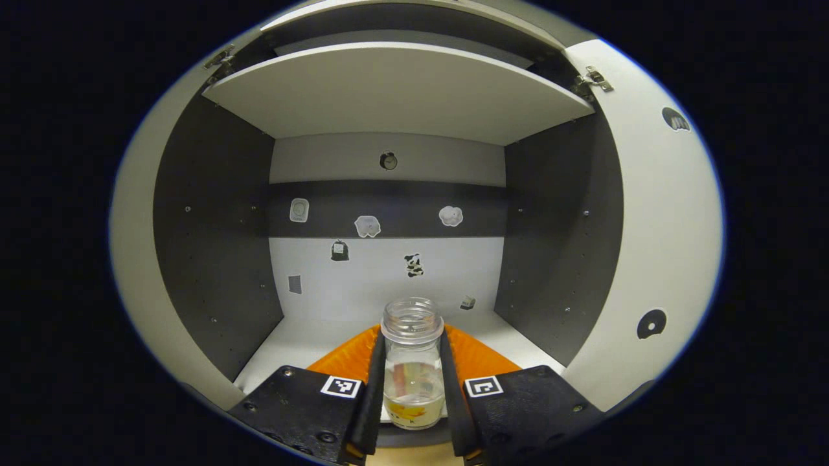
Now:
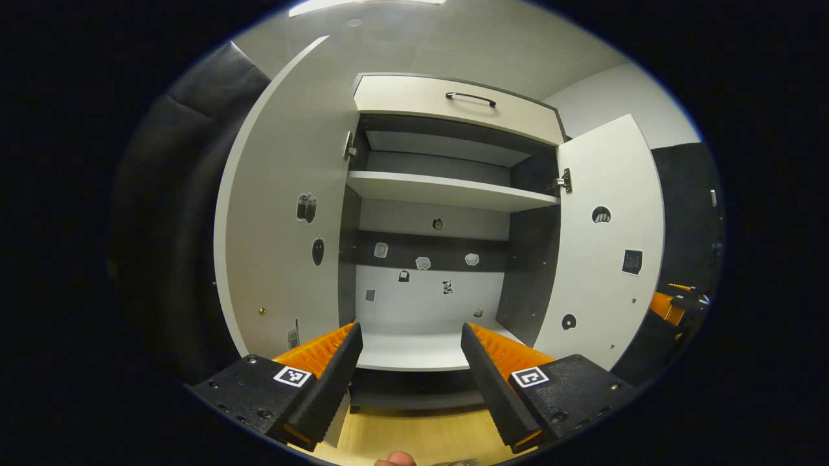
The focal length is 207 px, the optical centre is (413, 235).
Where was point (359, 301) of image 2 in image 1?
[283, 294]
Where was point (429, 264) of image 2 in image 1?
[378, 227]
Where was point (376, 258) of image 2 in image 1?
[294, 224]
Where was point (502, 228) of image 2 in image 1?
[494, 168]
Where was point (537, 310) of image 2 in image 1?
[575, 300]
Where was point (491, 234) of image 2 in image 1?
[477, 177]
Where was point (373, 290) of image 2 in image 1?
[297, 277]
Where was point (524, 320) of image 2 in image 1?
[546, 316]
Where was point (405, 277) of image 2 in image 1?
[342, 252]
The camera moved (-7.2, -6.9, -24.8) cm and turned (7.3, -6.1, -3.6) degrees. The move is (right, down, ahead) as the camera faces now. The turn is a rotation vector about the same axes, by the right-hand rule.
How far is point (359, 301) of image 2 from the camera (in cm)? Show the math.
Same point in image 1: (283, 294)
Lens distortion: too large to triangulate
Depth by eye ≈ 61.3 cm
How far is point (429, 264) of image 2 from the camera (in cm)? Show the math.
Same point in image 1: (378, 227)
Lens distortion: small
Corrected for the turn = (378, 227) rotated by (-7.3, 6.1, 3.6) degrees = (400, 252)
Disparity in x = 400 − 429 = -29 px
Pixels from centre = 400 − 413 = -13 px
Depth = (focal length × move right − pixels from centre × move ahead) ÷ disparity = (207 × (-7.2) − (-13) × (-24.8)) ÷ (-29) = (-1490.4 − 322.4) ÷ (-29) = -1812.8 ÷ (-29) = 62.5 cm
